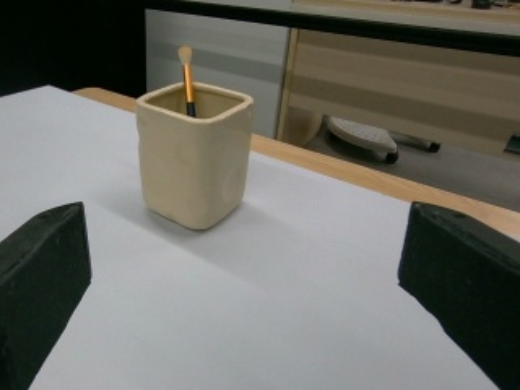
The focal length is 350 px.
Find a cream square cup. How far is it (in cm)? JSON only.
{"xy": [195, 153], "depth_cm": 26.5}
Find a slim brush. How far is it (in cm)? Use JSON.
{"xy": [187, 78], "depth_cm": 32.4}
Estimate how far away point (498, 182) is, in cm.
168.4
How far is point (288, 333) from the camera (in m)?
0.23
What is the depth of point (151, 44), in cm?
177.4
